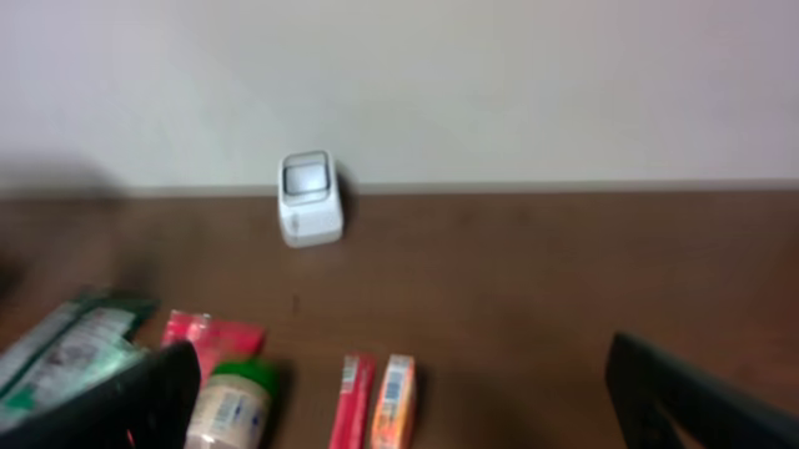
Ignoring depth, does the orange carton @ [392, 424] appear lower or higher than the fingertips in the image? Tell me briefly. The orange carton @ [392, 424] is lower in the image.
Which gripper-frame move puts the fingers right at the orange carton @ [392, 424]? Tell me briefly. Should be 4 millimeters left, 219 millimeters down and 162 millimeters forward.
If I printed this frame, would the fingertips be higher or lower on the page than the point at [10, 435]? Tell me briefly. The fingertips are higher in the frame.
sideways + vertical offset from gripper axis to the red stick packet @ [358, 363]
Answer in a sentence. Aligning the claw with the red stick packet @ [358, 363] in the gripper frame takes 41 millimeters left and 242 millimeters down.
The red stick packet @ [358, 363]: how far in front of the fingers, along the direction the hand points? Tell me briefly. Roughly 256 millimeters.
